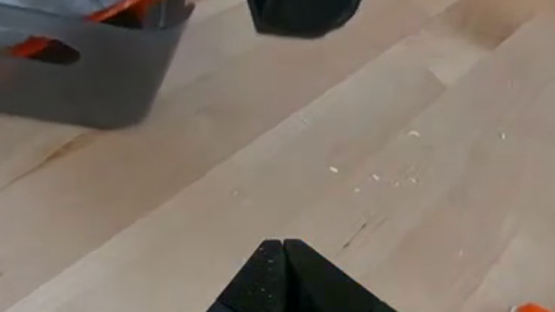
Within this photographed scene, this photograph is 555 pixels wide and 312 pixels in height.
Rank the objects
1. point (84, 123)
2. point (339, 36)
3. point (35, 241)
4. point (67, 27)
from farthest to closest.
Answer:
point (339, 36) > point (84, 123) > point (35, 241) > point (67, 27)

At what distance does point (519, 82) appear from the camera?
383 millimetres

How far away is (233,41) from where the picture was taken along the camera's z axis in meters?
0.299

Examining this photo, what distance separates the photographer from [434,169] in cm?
30.7

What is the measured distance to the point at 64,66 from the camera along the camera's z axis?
193mm

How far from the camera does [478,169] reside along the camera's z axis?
321 millimetres

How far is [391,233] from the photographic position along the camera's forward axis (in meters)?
0.272

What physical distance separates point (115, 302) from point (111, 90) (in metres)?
0.094

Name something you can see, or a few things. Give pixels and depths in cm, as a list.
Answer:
- grey bin [36, 50]: 19.0 cm

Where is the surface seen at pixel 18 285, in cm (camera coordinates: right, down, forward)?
(-10.9, 5.4, 19.1)

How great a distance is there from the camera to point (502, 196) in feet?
1.041

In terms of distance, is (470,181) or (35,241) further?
(470,181)

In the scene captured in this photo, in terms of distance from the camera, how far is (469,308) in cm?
26.8

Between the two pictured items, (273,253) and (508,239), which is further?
(508,239)

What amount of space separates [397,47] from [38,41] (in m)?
0.246

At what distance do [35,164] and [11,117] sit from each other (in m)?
0.029

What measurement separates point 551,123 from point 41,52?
34.7 cm

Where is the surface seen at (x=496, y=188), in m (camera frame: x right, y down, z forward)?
(0.137, 0.021, 0.318)
